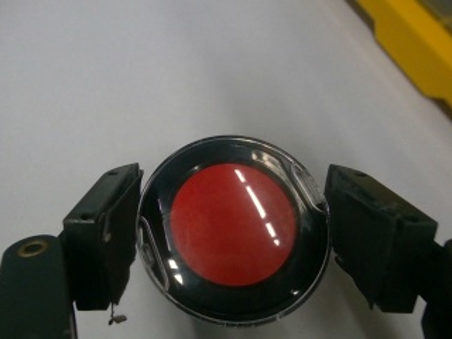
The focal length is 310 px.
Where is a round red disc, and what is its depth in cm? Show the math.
Position in the image: (232, 208)
Edge pixels: (171, 225), (295, 225)
Apparent size = 295 - 171 = 124 px
Physical size: about 3.4 cm
Depth = focal length * physical size / apparent size = 310 * 3.4 / 124 = 8.5 cm
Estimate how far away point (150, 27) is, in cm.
19.8
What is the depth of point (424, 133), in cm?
17.0
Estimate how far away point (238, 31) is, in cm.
19.9
